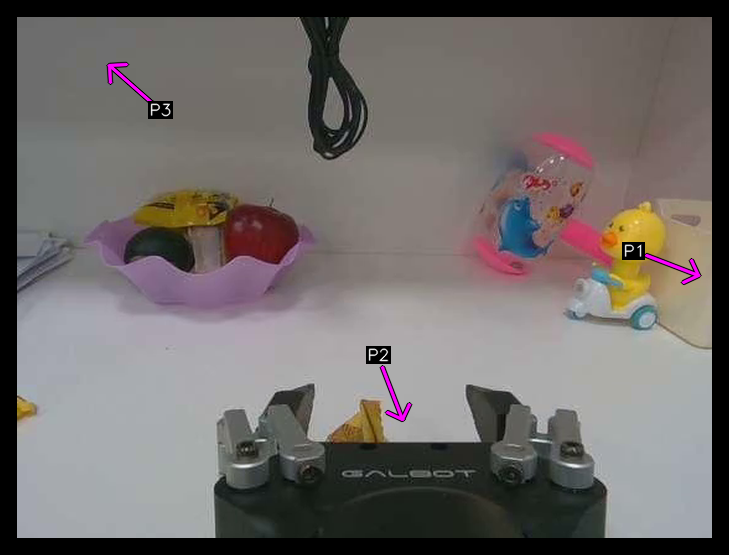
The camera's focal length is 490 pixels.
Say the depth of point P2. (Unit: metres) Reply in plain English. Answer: Close to 0.323 m.
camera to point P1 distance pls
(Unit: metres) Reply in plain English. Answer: I'd say 0.452 m.
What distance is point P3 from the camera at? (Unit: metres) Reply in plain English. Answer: It's roughly 0.530 m from the lens.
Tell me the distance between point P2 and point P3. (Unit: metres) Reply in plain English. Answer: roughly 0.491 m
